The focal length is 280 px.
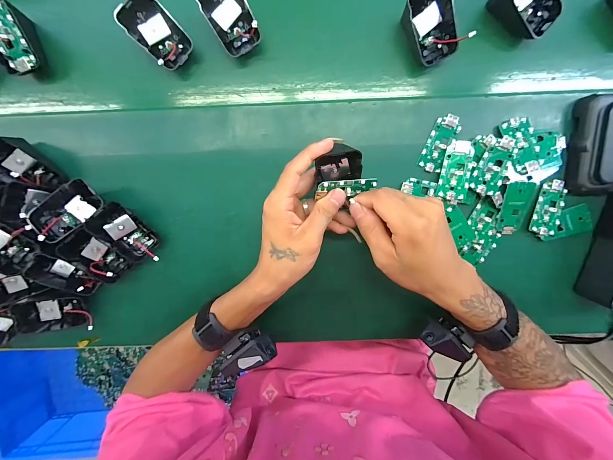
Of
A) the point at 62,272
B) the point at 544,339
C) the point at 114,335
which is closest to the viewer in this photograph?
the point at 544,339

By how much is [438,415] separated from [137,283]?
43.2 centimetres

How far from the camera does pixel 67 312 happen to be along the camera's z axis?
1.129 ft

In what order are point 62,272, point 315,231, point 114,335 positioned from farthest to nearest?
point 114,335, point 62,272, point 315,231

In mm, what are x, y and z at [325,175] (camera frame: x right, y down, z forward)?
(20, -56, 285)

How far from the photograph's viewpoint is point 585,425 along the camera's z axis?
0.256m

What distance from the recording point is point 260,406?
15.95 inches

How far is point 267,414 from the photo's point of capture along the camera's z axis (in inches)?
14.76

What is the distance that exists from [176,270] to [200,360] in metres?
0.108

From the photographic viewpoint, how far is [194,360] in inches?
11.94

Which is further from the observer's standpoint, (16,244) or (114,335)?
(114,335)

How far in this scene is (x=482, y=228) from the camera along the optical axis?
33.2 cm

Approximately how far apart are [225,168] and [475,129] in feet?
0.958

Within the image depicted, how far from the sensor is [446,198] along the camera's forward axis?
319mm

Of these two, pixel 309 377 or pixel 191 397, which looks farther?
pixel 309 377

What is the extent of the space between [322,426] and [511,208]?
0.337 meters

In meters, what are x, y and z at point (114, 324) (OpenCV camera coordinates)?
(-0.258, 0.127, 0.370)

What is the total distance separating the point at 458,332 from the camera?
0.302 meters

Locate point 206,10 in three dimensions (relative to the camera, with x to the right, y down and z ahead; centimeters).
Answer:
(-10.3, -22.6, 28.4)

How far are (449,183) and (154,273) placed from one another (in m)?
0.369

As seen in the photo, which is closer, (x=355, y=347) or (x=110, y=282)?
(x=110, y=282)

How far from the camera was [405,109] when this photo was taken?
31.4 centimetres

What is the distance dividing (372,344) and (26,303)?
1.490 feet
